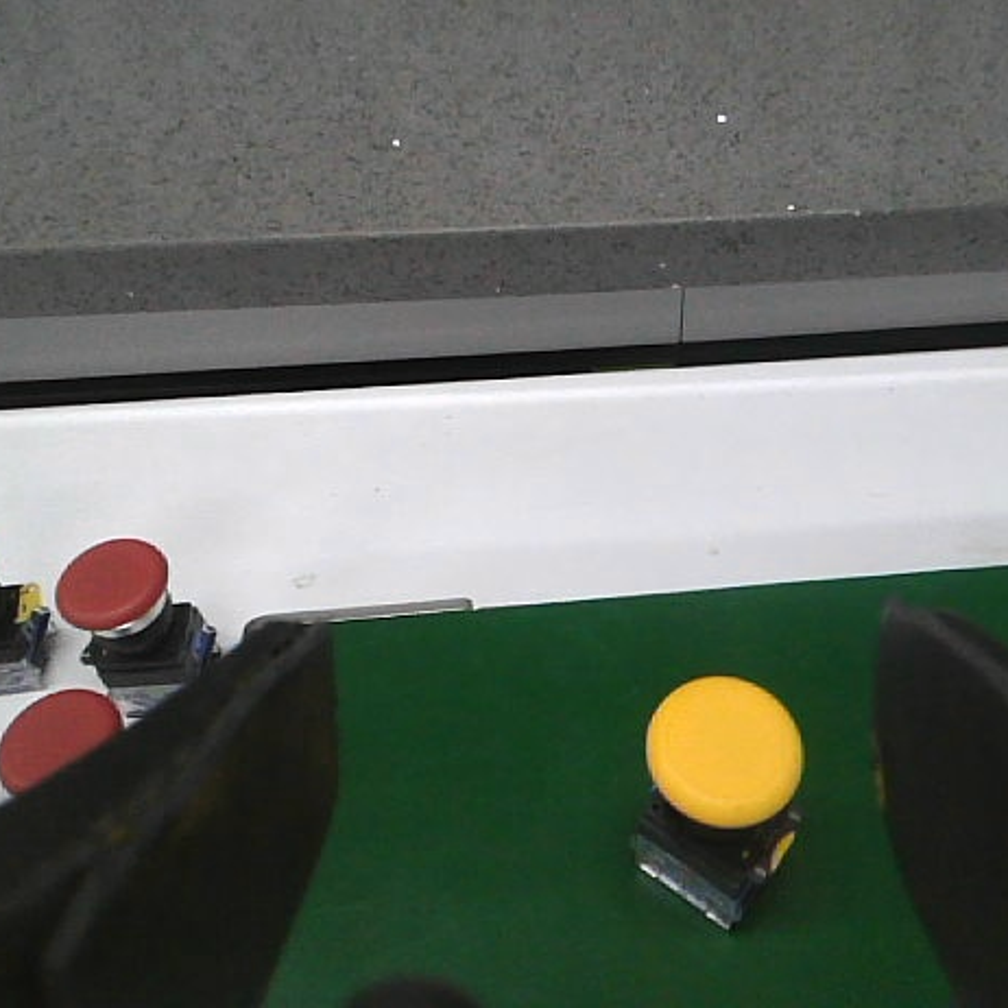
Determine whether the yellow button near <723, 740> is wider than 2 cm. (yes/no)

yes

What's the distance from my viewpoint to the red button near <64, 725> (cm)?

34.1 cm

